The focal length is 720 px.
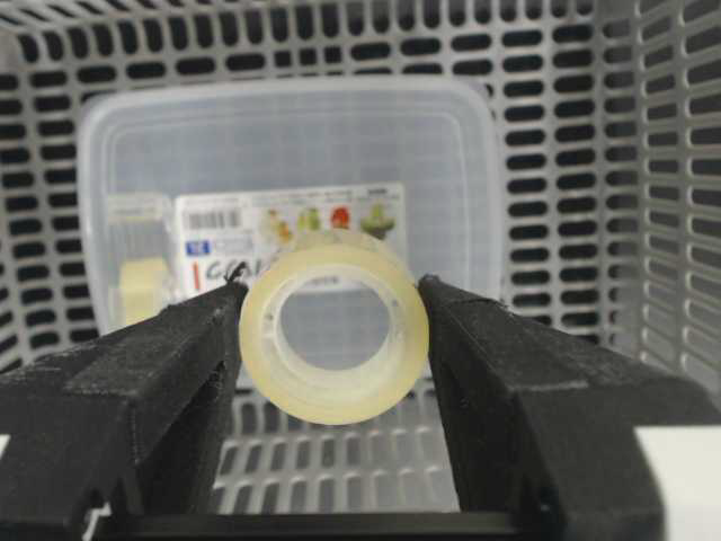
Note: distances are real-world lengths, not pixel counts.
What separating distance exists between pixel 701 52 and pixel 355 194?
184mm

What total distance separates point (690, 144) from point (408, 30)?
16.5 cm

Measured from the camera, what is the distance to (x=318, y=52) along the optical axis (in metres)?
0.41

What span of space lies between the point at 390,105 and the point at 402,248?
0.07m

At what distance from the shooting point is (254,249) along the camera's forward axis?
36.3 centimetres

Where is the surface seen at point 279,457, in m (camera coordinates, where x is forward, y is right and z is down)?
(0.423, -0.040, 0.113)

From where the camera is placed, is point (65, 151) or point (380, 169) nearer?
point (380, 169)

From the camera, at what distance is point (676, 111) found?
1.236 ft

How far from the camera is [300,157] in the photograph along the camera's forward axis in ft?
1.16

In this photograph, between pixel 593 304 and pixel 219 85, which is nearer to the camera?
pixel 219 85

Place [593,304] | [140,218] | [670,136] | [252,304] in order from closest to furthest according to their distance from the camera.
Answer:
[252,304], [140,218], [670,136], [593,304]

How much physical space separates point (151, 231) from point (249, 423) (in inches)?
6.38

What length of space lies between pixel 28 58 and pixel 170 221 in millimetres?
154

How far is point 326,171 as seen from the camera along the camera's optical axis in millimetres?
356

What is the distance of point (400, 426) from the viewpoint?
0.42m

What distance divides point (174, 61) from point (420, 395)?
0.800 feet

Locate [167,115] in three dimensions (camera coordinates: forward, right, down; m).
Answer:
(0.350, -0.088, -0.074)

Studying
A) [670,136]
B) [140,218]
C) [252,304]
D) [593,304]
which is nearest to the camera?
[252,304]

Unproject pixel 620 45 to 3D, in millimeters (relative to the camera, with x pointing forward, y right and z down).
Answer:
(412, 158, -127)

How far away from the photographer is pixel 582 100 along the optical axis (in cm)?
42.5

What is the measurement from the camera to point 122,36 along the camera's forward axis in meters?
0.41

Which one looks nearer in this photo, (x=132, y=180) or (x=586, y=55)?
(x=132, y=180)

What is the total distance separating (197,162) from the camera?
35.5 centimetres
